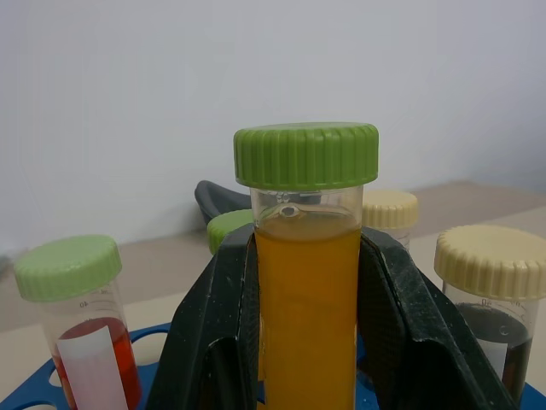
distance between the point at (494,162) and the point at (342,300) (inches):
36.8
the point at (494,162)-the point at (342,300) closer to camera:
point at (342,300)
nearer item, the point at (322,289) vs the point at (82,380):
point at (322,289)
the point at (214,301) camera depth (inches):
2.6
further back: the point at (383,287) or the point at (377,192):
point at (377,192)
